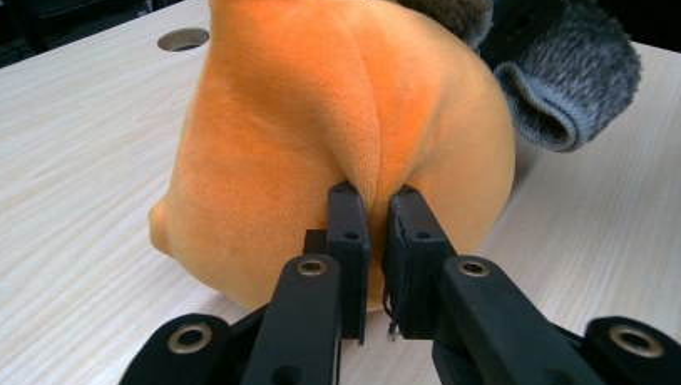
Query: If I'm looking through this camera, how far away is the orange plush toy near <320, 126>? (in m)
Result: The orange plush toy near <320, 126> sits about 0.092m away.
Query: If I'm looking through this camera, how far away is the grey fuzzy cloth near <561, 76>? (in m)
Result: The grey fuzzy cloth near <561, 76> sits about 0.136m away.
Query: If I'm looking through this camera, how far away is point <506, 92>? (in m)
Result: Point <506, 92> sits about 0.157m away.
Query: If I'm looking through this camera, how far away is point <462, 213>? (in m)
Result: Point <462, 213> sits about 0.115m away.
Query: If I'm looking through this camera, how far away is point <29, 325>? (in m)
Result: Point <29, 325> sits about 0.164m away.
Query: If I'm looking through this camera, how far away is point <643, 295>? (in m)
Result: Point <643, 295> sits about 0.169m away.
